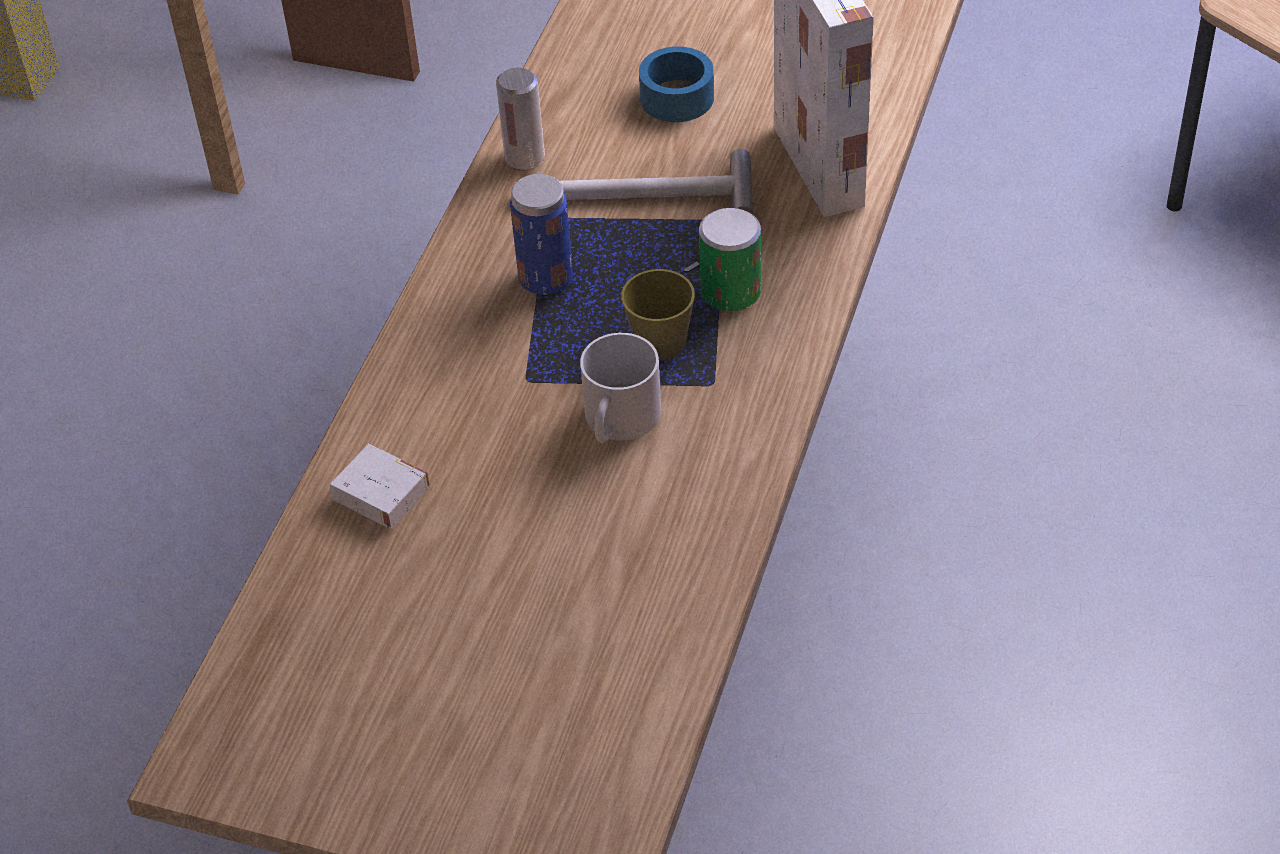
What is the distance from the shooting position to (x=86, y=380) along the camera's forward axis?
3.86 m

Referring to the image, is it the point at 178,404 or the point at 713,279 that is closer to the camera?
the point at 713,279

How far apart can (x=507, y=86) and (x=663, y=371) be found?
0.44 m

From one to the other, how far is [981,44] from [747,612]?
88.37 inches

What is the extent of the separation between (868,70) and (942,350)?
1.23 m

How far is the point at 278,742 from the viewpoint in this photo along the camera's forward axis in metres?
2.31

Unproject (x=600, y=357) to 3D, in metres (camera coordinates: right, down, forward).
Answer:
(-0.046, -0.081, 2.584)

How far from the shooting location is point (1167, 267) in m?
3.93

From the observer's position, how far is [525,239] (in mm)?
2668

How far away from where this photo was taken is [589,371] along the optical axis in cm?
258.1

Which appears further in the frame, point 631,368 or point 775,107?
point 775,107

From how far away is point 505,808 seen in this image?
88.53 inches

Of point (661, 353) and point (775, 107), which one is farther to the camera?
point (775, 107)

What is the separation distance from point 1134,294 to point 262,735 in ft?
6.86

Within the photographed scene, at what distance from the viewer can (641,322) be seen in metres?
2.60

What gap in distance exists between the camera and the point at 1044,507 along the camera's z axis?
140.93 inches

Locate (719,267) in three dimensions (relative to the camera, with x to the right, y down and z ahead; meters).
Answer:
(0.095, -0.191, 2.649)
